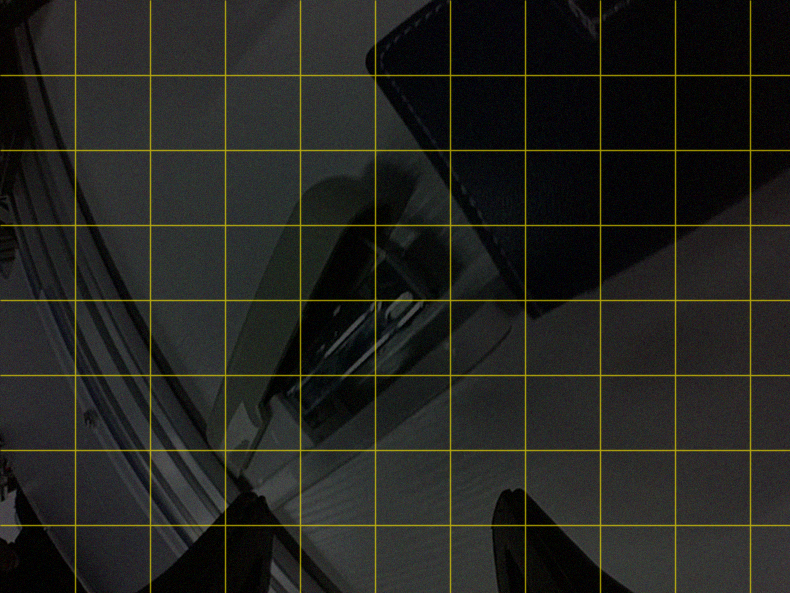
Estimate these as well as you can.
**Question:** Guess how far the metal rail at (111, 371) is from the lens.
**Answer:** 18.4 cm

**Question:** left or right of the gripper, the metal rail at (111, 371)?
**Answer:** Left

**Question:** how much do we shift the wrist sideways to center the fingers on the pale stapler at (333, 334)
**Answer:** Left 1.6 cm

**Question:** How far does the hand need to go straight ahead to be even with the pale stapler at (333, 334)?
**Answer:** 3.1 cm

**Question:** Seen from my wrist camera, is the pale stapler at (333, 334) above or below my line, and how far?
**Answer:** Up 3.1 cm

